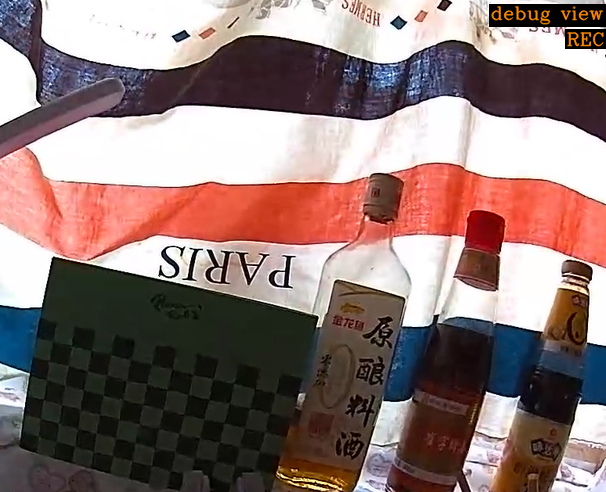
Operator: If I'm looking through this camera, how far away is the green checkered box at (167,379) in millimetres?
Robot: 277 millimeters
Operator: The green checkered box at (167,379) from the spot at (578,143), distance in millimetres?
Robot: 438 millimeters
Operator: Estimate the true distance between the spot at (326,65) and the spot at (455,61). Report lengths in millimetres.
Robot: 127 millimeters
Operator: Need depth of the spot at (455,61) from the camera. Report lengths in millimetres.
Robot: 424 millimeters
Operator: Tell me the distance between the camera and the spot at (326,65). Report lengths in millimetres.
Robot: 407 millimeters
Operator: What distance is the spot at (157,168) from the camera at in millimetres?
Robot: 356 millimeters
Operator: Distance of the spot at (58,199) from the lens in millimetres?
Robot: 353 millimeters
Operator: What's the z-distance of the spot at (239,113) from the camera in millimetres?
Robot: 366 millimeters
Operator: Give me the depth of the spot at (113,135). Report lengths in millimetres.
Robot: 357 millimeters
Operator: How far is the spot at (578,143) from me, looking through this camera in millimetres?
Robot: 424 millimeters
